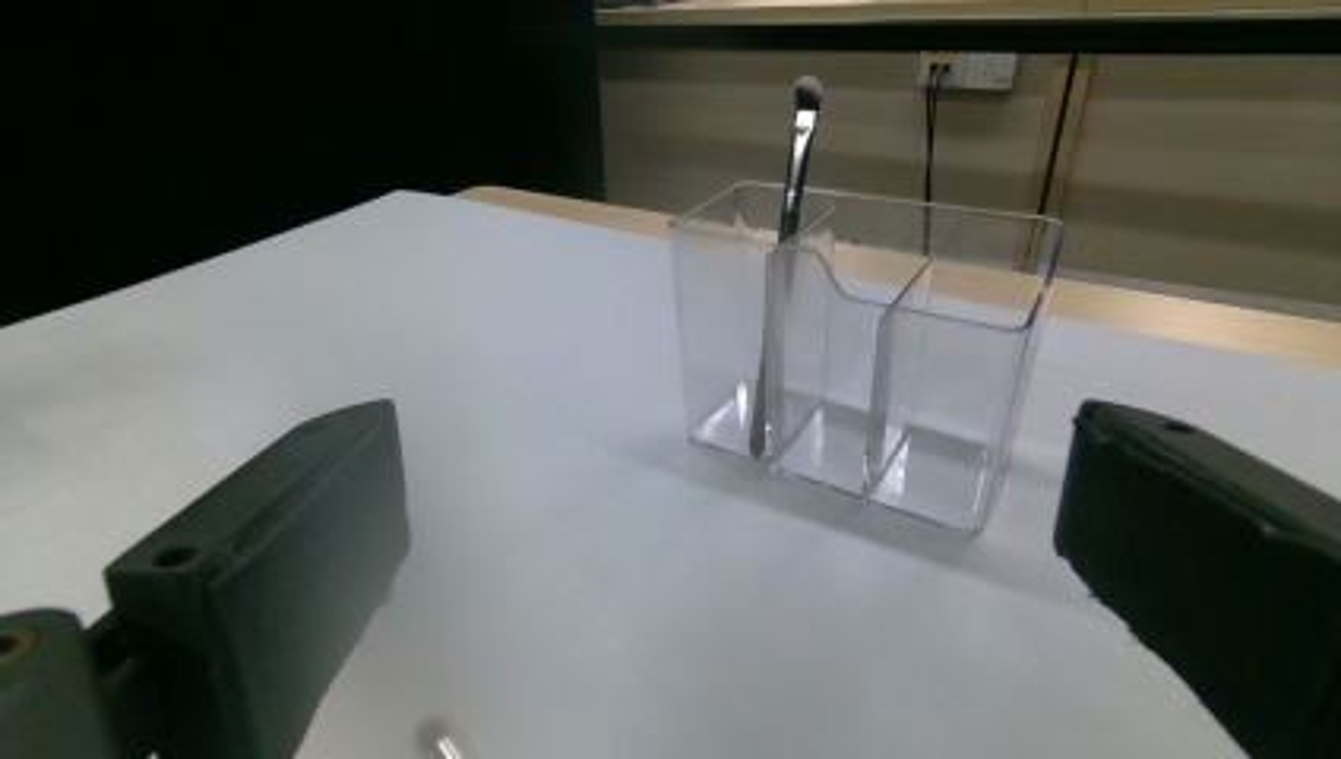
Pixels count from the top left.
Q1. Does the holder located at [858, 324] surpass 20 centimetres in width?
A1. no

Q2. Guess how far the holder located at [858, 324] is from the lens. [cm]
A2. 22.9

